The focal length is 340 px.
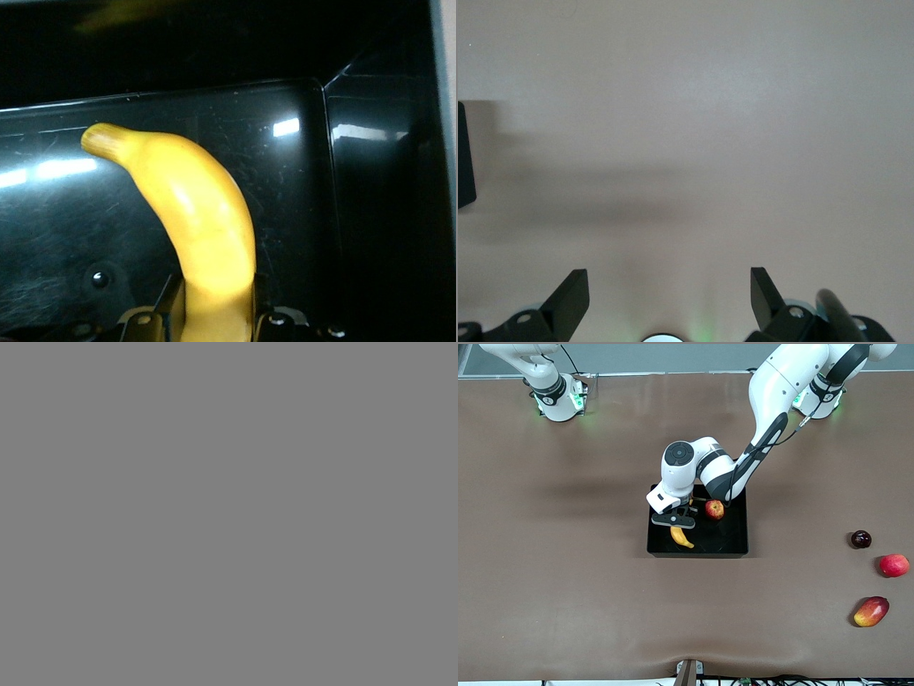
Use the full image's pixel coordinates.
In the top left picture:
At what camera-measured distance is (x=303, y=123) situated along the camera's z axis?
0.684 feet

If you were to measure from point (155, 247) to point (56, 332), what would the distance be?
9.6 centimetres

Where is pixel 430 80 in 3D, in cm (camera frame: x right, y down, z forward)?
(6.9, -3.1, 11.4)

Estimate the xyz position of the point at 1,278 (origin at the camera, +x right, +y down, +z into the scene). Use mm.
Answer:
(-135, 64, 205)

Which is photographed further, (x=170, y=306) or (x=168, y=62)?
(x=168, y=62)

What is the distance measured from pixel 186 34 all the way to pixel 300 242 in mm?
134

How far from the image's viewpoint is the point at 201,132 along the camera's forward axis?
208 millimetres

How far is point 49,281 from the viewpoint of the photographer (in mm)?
205

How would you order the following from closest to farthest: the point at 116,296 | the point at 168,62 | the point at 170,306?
1. the point at 170,306
2. the point at 168,62
3. the point at 116,296

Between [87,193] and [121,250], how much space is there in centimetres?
3.9

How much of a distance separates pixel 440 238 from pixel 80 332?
12.6 cm

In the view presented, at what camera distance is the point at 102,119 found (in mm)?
207

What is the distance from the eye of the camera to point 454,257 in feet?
0.36

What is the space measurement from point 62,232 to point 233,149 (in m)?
0.11

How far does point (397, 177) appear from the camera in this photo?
0.467 feet

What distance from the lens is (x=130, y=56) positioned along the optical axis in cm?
15.9

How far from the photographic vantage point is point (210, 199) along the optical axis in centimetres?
14.2

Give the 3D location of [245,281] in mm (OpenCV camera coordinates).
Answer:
(7, 47, 142)

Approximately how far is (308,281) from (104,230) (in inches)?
5.02

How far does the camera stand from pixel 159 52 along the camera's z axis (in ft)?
0.52

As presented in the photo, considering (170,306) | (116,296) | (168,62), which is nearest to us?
(170,306)

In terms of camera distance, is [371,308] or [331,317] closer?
[371,308]

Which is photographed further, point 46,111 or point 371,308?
point 46,111
